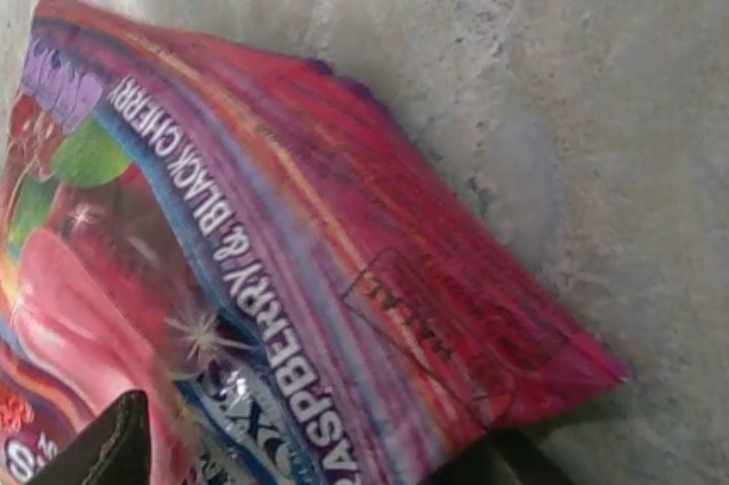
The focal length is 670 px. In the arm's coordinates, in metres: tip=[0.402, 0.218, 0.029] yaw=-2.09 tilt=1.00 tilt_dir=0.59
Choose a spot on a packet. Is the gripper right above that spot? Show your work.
Packet: at (231, 243)
Spot straight below the gripper: (298, 426)
Gap right in the image ≈ 0.001 m
Gap up in the image ≈ 0.028 m
Image right, in the arm's axes = (cos(yaw), sin(yaw)) = (cos(-2.09), sin(-2.09)) = (-0.496, -0.868)
Image up, in the arm's axes = (-sin(yaw), cos(yaw)) = (0.868, -0.496)
Move = gap right × image right + gap up × image up = 0.001 × (-0.496, -0.868) + 0.028 × (0.868, -0.496) = (0.024, -0.015) m
Goal = tip + move = (0.402, 0.218) + (0.024, -0.015) = (0.426, 0.203) m
Distance to move = √(0.024² + (-0.015)²) = 0.028 m
Lined up (within 0.02 m)? 0.028 ≥ 0.02, so no
